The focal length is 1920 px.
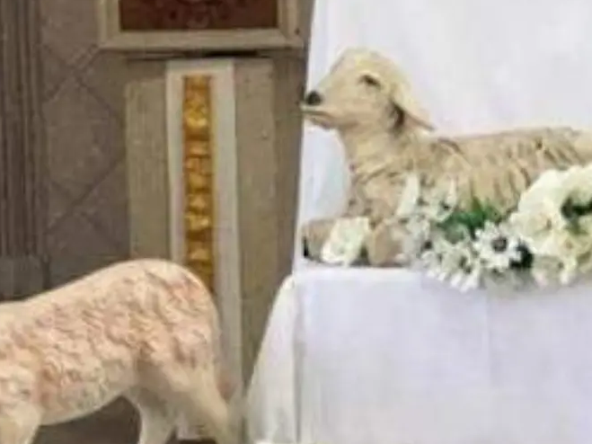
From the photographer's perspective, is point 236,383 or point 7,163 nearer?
point 236,383

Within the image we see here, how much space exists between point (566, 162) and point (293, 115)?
1768mm

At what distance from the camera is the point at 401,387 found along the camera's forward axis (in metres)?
2.78

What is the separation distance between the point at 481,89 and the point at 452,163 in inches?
11.4

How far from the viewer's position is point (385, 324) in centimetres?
276

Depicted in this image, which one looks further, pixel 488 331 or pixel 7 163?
pixel 7 163

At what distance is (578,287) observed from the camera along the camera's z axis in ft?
8.79

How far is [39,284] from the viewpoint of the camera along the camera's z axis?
6692 mm

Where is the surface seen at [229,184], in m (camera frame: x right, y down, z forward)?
(-0.15, -0.08, 4.35)

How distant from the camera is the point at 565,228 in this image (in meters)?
2.60

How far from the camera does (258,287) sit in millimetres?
4398

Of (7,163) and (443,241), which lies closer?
(443,241)

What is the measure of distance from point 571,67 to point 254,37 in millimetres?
1491

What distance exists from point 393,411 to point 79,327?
47 centimetres

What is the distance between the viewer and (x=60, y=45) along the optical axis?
6537 millimetres

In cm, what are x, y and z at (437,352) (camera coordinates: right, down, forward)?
(20, 19, 276)

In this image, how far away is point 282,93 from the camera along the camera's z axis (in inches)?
175

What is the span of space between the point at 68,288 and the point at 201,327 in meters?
0.21

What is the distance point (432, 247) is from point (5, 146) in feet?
13.5

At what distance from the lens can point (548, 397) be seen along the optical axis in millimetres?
2728

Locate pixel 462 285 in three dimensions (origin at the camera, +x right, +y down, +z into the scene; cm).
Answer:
(23, 9, 266)
